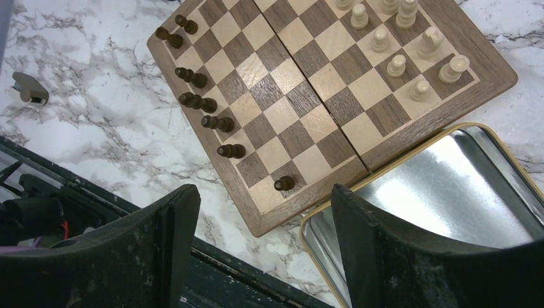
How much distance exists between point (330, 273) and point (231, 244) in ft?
0.43

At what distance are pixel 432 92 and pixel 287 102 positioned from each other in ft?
0.45

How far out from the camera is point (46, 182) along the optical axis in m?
0.46

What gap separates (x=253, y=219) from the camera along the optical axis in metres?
0.31

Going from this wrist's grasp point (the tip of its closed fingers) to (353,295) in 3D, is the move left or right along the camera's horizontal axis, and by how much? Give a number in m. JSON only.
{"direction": "right", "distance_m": 0.037}

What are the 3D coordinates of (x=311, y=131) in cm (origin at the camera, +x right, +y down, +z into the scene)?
(3.9, -2.5, 28.7)

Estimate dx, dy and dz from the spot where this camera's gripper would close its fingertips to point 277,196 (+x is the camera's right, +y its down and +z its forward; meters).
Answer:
(0.009, 0.025, 0.152)

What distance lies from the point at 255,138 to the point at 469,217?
22.5 centimetres

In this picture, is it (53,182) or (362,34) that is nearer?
(362,34)

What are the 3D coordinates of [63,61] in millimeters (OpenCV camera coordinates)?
(-344, -154, 449)

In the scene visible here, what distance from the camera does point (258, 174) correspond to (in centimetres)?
30.8

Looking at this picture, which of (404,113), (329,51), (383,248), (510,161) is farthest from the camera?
(329,51)

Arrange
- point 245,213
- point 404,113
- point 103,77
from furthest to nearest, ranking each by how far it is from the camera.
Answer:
point 103,77, point 245,213, point 404,113

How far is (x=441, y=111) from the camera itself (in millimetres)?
248

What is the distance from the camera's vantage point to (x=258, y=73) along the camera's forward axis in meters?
0.31

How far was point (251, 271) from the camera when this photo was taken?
0.34 m

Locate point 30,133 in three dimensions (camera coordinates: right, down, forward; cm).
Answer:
(-42.3, -3.9, 47.9)

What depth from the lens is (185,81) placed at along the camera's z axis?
1.013 feet

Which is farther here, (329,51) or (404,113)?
(329,51)

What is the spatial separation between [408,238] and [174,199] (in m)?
0.09

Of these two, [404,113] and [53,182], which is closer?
[404,113]

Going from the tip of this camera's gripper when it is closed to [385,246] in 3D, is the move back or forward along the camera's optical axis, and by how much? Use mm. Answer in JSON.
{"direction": "back", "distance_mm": 72}

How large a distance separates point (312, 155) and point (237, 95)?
0.11 m

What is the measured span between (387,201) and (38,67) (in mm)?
586

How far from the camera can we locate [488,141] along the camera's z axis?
0.744 ft

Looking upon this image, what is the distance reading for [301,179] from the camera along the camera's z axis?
29.2cm

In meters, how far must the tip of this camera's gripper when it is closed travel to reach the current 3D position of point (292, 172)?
0.15
